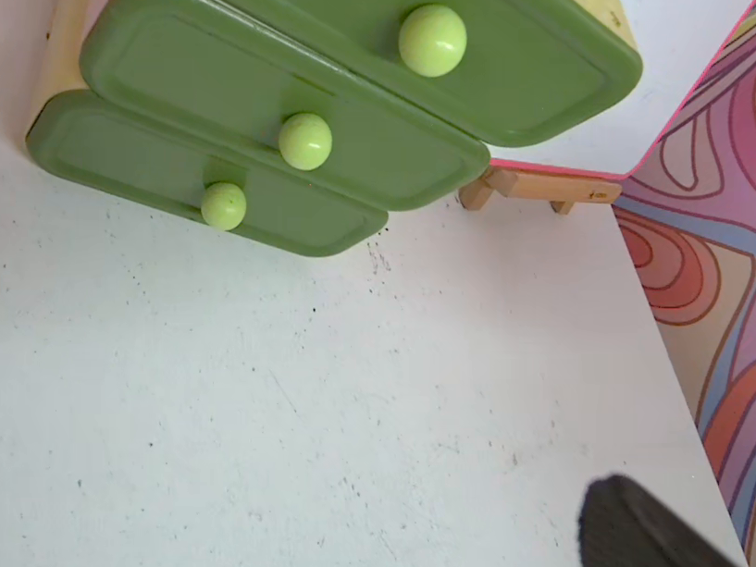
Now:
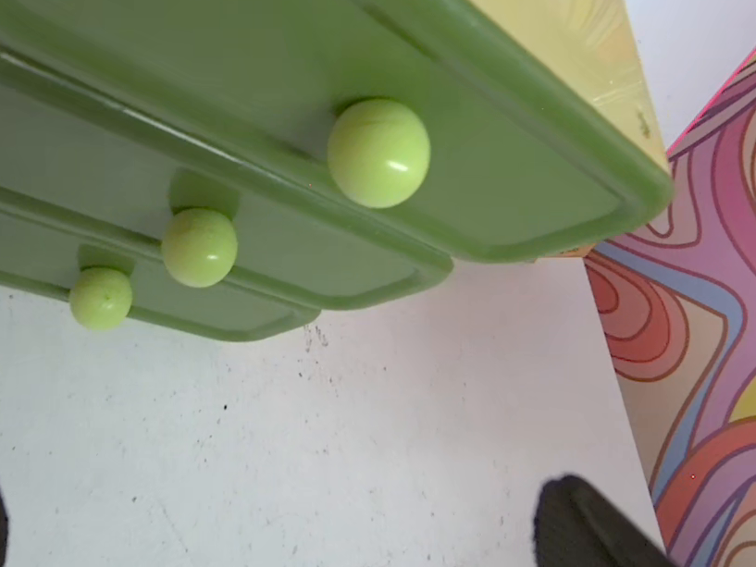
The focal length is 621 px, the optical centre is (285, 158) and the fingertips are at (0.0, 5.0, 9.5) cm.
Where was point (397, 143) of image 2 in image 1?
[444, 29]
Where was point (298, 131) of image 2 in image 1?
[377, 37]
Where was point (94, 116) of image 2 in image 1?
[239, 41]
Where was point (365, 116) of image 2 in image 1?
[422, 14]
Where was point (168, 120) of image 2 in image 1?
[292, 34]
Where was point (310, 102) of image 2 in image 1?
[386, 13]
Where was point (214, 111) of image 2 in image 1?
[321, 27]
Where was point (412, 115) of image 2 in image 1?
[454, 13]
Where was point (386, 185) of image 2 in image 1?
[438, 58]
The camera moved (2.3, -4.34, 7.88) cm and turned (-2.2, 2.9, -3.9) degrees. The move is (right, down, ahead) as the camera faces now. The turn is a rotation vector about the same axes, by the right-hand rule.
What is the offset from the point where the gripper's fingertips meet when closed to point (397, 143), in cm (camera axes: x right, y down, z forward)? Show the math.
Same point in image 1: (444, 29)
Lens distortion: small, but non-square pixels can throw off triangulation
Estimated depth ≈ 14.2 cm
Right of the camera = (x - centre x) · depth / focal length = (397 - 285) · 14.2 / 621 = 2.6 cm
Down from the camera = (y - centre y) · depth / focal length = (143 - 158) · 14.2 / 621 = -0.3 cm
From the fingertips = (right, down, depth) - fingertips = (2.6, -0.3, 14.2) - (0.0, 5.0, 9.5) = (2.6, -5.3, 4.7) cm
Is that point where the fingertips would close? no
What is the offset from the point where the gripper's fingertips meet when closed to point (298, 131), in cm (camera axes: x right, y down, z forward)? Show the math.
Same point in image 1: (377, 37)
Lens distortion: small, but non-square pixels can throw off triangulation
Estimated depth ≈ 16.0 cm
Right of the camera = (x - centre x) · depth / focal length = (298 - 285) · 16.0 / 621 = 0.3 cm
Down from the camera = (y - centre y) · depth / focal length = (131 - 158) · 16.0 / 621 = -0.7 cm
From the fingertips = (right, down, depth) - fingertips = (0.3, -0.7, 16.0) - (0.0, 5.0, 9.5) = (0.3, -5.7, 6.5) cm
Is that point where the fingertips would close? no
